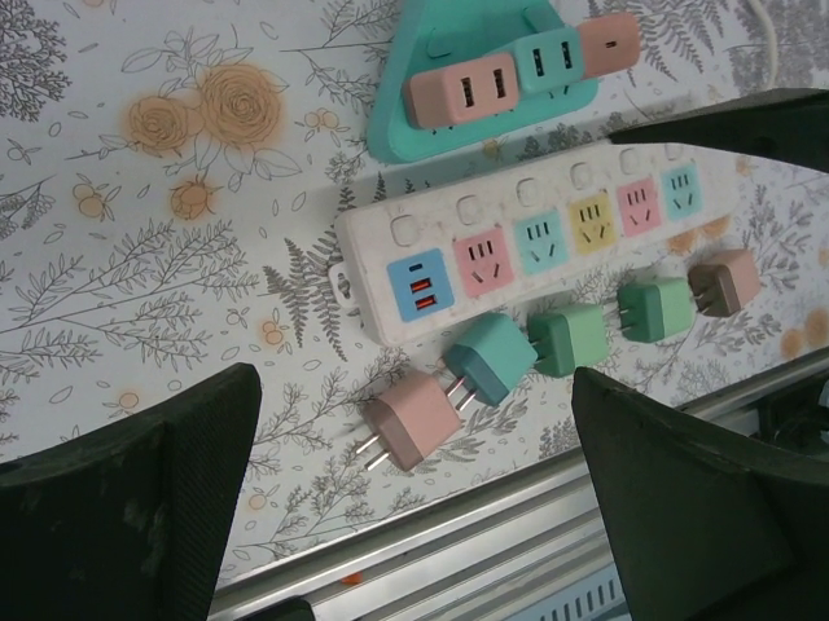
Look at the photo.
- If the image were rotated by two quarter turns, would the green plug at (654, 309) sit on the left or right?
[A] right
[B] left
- B
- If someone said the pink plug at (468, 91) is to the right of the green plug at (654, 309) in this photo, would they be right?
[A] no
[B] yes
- A
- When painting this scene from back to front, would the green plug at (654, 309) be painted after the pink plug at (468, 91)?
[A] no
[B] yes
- A
